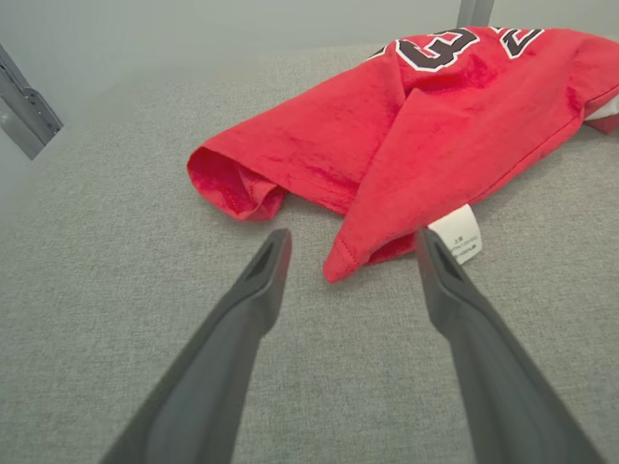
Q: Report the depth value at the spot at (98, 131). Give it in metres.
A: approx. 0.326 m
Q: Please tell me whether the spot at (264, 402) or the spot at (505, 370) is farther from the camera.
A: the spot at (264, 402)
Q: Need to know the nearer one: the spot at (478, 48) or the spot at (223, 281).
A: the spot at (223, 281)
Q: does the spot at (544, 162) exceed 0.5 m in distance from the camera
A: no
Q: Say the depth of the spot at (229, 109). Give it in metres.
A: approx. 0.308 m
